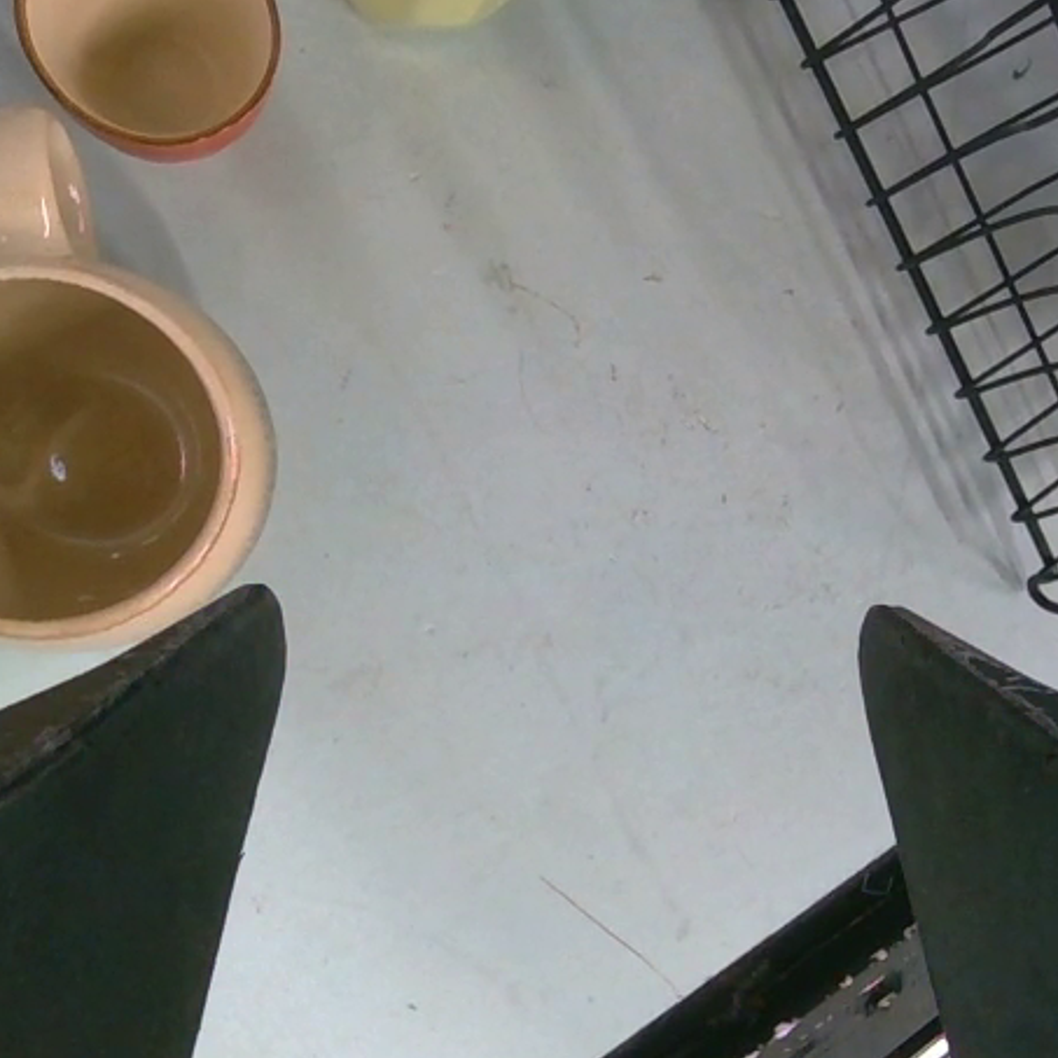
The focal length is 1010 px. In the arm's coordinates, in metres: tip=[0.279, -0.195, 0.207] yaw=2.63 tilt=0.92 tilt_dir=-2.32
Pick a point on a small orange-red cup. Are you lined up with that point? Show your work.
Small orange-red cup: pixel (148, 26)
Where the gripper would land if it went straight down: (397, 561)
Gap right in the picture: about -0.076 m
Gap up in the picture: about 0.162 m
Picture right, in the arm's axes = (cos(yaw), sin(yaw)) = (cos(2.63), sin(2.63)) = (-0.872, 0.490)
Picture up, in the arm's axes = (-sin(yaw), cos(yaw)) = (-0.490, -0.872)
Move = gap right * picture right + gap up * picture up = -0.076 * (-0.872, 0.490) + 0.162 * (-0.490, -0.872) = (-0.013, -0.179) m
New position = tip + move = (0.279, -0.195) + (-0.013, -0.179) = (0.266, -0.374) m
Length of the move = sqrt((-0.013)^2 + (-0.179)^2) = 0.179 m
Lined up (within 0.02 m)? 0.179 >= 0.02, so no
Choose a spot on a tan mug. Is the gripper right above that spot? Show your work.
Tan mug: pixel (45, 421)
Where the gripper would land if it went straight down: (397, 561)
Gap right in the picture: about -0.106 m
Gap up in the picture: about 0.044 m
Picture right, in the arm's axes = (cos(yaw), sin(yaw)) = (cos(2.63), sin(2.63)) = (-0.872, 0.490)
Picture up, in the arm's axes = (-sin(yaw), cos(yaw)) = (-0.490, -0.872)
Move = gap right * picture right + gap up * picture up = -0.106 * (-0.872, 0.490) + 0.044 * (-0.490, -0.872) = (0.071, -0.090) m
New position = tip + move = (0.279, -0.195) + (0.071, -0.090) = (0.350, -0.285) m
Length of the move = sqrt(0.071^2 + (-0.090)^2) = 0.115 m
Lined up (within 0.02 m)? 0.115 >= 0.02, so no
